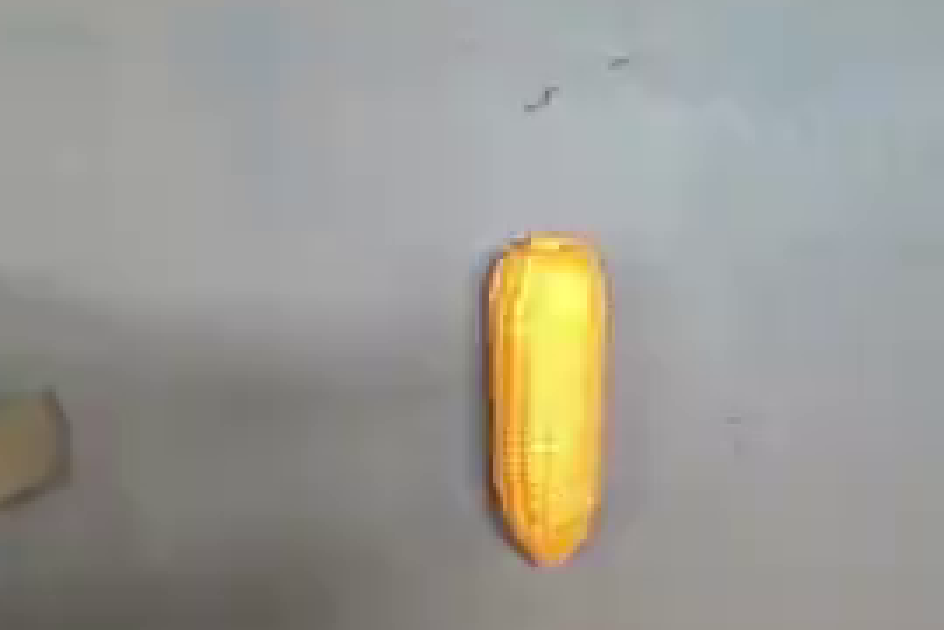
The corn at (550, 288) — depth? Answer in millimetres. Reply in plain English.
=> Looking through the camera, the corn at (550, 288) is about 531 millimetres away.
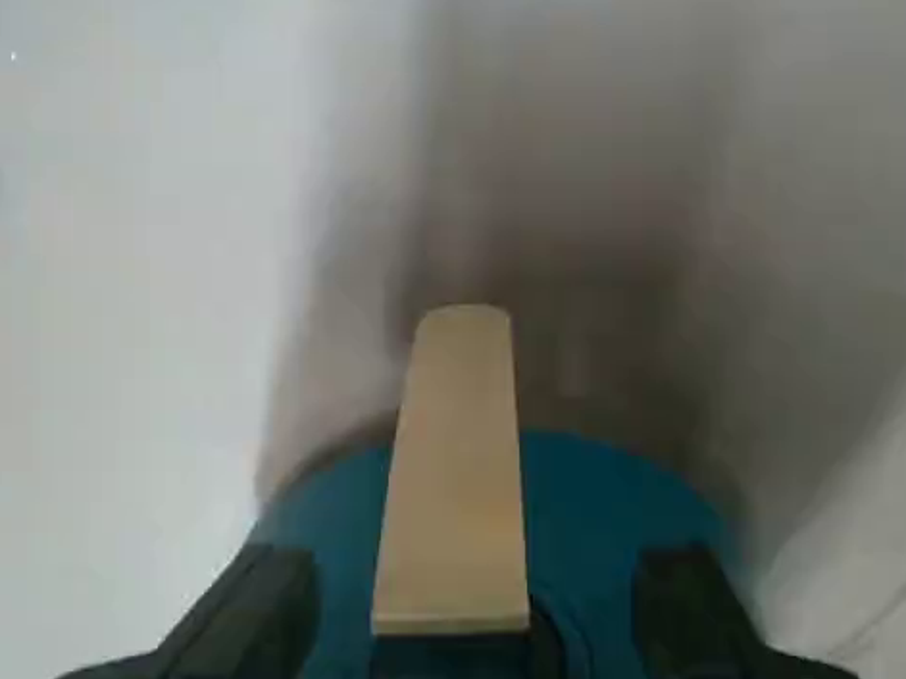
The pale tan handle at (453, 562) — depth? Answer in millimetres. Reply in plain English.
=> Looking through the camera, the pale tan handle at (453, 562) is about 171 millimetres away.
